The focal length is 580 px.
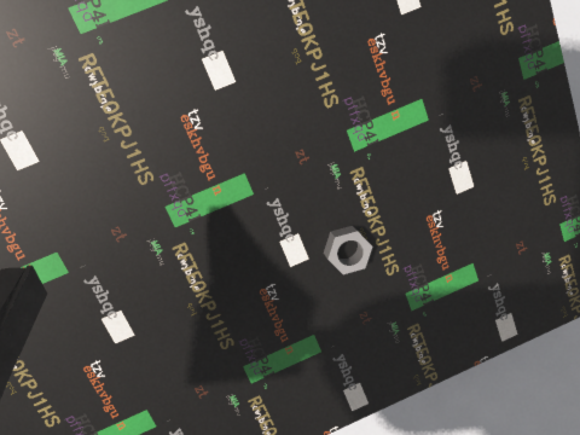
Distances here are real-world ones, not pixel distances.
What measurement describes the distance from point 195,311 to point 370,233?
0.202ft

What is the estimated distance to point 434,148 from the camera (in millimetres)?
183

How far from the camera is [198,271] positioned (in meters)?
0.182

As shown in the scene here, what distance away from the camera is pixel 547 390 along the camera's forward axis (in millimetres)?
234

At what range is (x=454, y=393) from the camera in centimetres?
22.7

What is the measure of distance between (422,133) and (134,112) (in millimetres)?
88

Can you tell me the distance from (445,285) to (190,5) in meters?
0.121

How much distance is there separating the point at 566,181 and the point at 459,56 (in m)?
0.059

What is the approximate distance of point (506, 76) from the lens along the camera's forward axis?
181mm

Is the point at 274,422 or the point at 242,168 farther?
the point at 274,422

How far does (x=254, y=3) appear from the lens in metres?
0.164

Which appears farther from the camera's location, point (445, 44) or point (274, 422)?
point (274, 422)

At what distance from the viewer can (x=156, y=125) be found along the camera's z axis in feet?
0.552

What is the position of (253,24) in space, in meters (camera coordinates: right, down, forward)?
(-0.010, -0.055, 0.165)

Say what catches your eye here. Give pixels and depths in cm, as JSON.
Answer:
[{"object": "nut", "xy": [352, 261], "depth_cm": 18.5}, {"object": "book", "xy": [239, 195], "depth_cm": 17.7}]

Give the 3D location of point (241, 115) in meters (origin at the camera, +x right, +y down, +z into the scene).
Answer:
(-0.014, -0.030, 0.171)

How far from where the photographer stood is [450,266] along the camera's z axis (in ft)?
0.641
